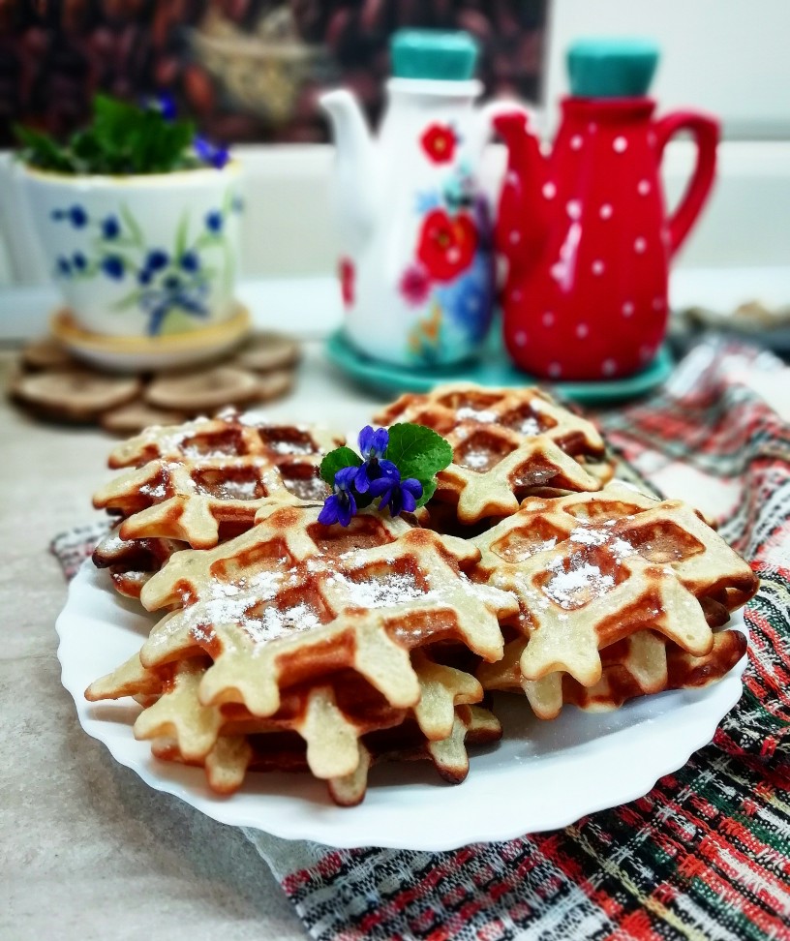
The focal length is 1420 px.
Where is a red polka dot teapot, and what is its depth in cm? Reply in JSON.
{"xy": [596, 221], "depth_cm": 73.6}
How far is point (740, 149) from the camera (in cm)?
92.9
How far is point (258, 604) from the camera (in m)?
0.503
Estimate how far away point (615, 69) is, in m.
0.723
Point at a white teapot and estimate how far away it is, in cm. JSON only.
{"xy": [416, 207], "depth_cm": 75.4}
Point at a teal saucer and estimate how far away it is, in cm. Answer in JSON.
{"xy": [489, 372], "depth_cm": 80.4}
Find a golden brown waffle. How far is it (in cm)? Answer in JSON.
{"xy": [297, 714], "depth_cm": 47.1}
